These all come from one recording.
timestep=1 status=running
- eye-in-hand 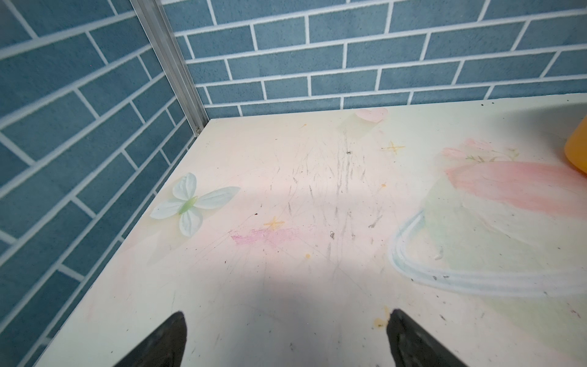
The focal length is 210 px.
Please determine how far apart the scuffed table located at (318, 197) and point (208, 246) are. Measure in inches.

around 5.4 in

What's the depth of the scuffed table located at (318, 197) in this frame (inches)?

around 9.9 in

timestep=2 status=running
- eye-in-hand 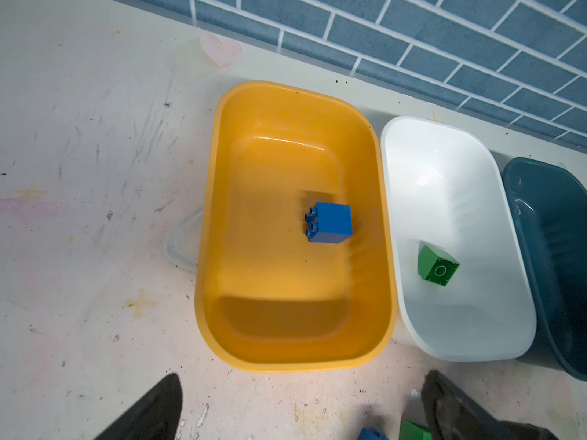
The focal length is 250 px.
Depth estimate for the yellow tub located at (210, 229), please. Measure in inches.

around 7.7 in

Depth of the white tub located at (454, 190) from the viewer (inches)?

around 13.4 in

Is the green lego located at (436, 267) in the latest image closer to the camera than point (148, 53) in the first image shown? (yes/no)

yes

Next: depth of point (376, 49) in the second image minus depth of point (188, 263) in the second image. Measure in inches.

around 5.8 in

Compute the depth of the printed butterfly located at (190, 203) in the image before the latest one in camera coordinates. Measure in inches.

around 11.0 in

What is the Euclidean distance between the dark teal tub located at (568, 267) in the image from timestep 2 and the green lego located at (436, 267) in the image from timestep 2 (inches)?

around 8.4 in

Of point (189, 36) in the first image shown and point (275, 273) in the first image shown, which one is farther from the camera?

point (189, 36) in the first image shown

